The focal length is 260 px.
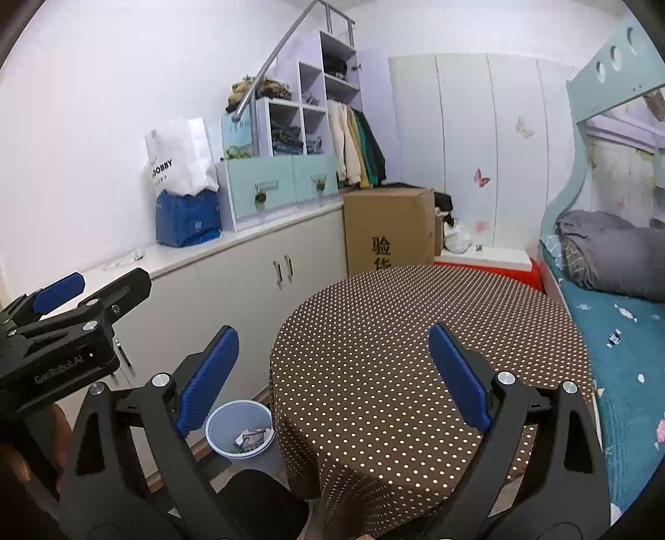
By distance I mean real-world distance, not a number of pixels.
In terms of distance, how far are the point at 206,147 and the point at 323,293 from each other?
0.745m

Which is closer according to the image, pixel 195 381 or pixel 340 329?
pixel 195 381

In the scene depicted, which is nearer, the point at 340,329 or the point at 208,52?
the point at 340,329

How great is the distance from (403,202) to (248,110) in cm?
86.6

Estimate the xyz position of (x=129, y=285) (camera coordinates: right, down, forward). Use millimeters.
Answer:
(-107, 15, 103)

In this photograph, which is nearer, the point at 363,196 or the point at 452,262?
the point at 363,196

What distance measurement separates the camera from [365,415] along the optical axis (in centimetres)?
25.5

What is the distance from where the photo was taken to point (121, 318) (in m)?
0.525

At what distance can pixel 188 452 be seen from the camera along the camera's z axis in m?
0.042

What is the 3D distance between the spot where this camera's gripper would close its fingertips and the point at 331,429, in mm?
191

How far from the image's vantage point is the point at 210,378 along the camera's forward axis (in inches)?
3.09

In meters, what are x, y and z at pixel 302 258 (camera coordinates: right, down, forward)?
(-0.144, 0.007, 1.192)

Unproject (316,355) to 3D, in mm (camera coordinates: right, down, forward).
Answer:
(-26, 150, 369)

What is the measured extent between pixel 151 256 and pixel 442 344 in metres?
0.994

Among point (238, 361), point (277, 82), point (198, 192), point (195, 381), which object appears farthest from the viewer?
point (277, 82)

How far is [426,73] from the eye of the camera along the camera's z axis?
144.3 centimetres

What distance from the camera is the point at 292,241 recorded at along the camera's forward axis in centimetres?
112.6

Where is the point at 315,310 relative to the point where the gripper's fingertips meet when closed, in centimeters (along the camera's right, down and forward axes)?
(-3.8, 6.8, 37.2)

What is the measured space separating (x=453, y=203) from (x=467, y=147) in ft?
1.408

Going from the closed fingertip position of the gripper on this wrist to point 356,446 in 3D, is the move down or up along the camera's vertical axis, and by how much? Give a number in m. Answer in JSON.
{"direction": "down", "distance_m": 0.162}

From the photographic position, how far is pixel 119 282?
9.7 cm

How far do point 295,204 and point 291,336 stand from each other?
36.60 inches

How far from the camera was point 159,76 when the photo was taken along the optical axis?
2.639 feet

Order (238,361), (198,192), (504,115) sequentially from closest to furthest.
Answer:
(198,192)
(238,361)
(504,115)

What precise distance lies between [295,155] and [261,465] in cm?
132.0

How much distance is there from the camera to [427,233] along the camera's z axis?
4.205 feet

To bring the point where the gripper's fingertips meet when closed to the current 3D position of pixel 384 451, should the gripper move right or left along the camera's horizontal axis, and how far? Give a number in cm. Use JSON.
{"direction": "right", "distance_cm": 5.1}
